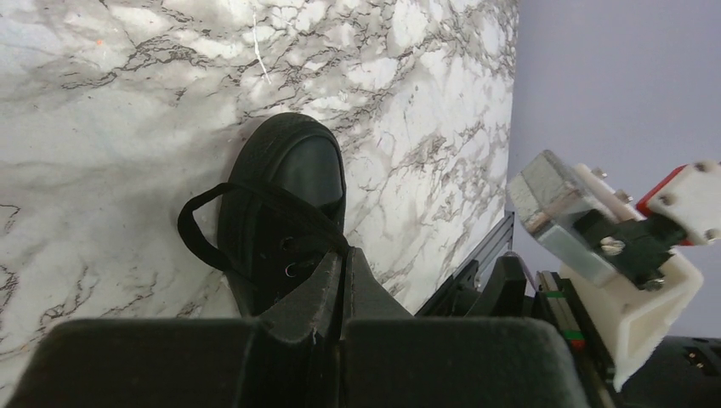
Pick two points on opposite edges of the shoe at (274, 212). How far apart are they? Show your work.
Real span ≈ 10.0 cm
Edge pixels: (209, 264), (341, 159)
Span in pixels = sqrt((341 - 209)^2 + (264 - 159)^2) = 169 px
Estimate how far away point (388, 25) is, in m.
0.322
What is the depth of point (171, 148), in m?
0.186
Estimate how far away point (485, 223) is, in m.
0.659
